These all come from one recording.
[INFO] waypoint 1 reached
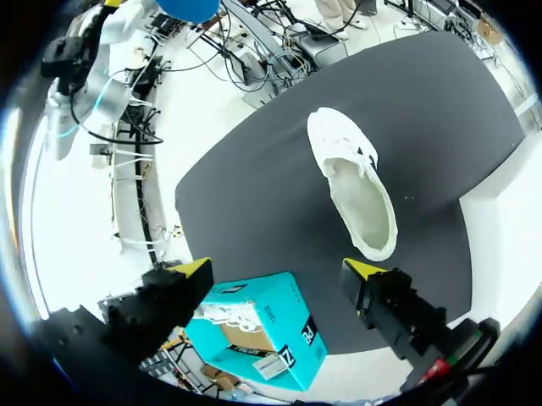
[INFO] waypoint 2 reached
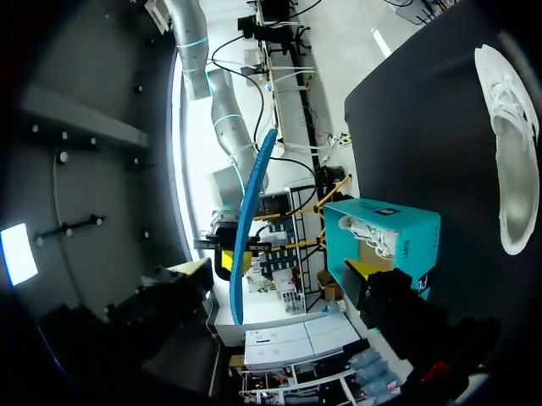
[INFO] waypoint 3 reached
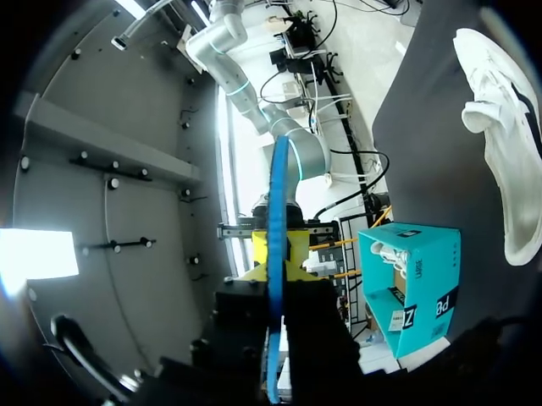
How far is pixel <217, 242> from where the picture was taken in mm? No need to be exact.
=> 3184 mm
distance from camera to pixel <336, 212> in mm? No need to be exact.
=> 2955 mm
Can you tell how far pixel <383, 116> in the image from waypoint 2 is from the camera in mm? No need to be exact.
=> 407 mm
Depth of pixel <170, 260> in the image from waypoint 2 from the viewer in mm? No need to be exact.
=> 2866 mm
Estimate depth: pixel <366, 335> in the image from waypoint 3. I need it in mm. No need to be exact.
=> 2197 mm
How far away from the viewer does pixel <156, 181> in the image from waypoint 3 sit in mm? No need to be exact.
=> 2540 mm
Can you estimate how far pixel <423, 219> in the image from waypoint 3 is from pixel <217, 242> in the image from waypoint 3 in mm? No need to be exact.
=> 3284 mm
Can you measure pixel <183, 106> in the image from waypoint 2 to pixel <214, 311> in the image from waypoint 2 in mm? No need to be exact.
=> 4290 mm
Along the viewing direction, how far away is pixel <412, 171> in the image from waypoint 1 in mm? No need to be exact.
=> 262 mm
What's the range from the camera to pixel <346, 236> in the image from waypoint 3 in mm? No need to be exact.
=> 2834 mm
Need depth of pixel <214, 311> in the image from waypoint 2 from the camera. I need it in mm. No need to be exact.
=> 3144 mm
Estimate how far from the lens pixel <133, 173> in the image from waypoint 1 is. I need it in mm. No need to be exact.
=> 2529 mm
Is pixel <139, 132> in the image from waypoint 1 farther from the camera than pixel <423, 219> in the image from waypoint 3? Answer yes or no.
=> yes
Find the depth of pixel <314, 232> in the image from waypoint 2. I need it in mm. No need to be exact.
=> 3234 mm
